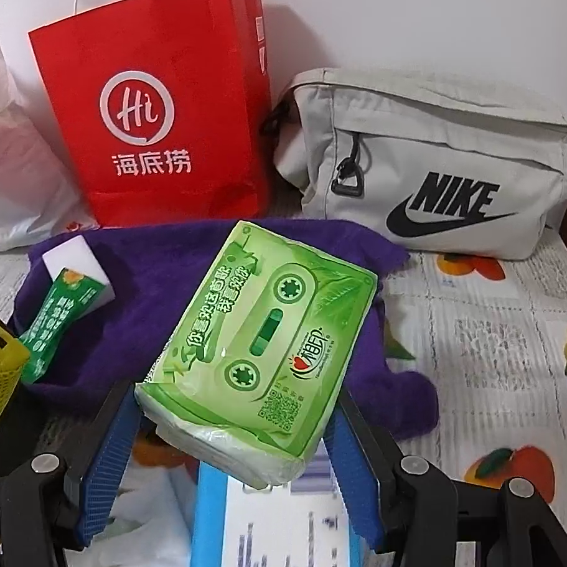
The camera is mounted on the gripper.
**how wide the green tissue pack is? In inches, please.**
2.0

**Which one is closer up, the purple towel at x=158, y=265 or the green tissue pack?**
green tissue pack

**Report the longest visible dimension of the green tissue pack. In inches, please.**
3.0

